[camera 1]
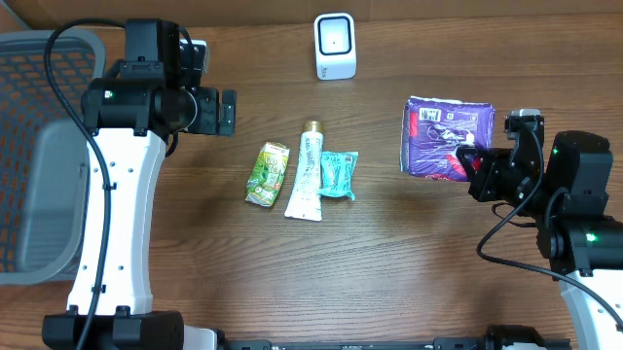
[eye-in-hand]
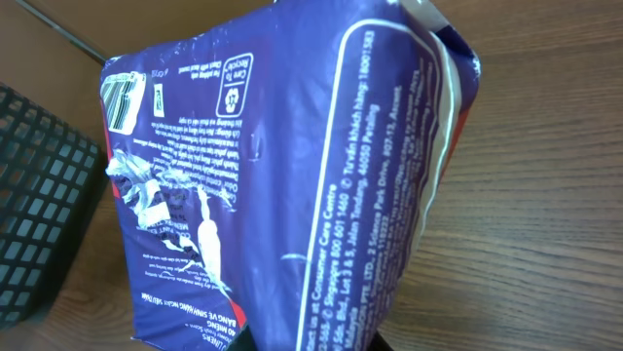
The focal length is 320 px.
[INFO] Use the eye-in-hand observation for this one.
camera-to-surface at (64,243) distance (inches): 22.4
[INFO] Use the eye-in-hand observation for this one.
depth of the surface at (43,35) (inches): 34.4
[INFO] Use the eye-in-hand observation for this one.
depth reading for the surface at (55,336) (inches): 20.5
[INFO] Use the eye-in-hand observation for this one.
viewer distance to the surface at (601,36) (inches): 12.5
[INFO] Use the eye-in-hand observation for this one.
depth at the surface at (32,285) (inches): 20.8
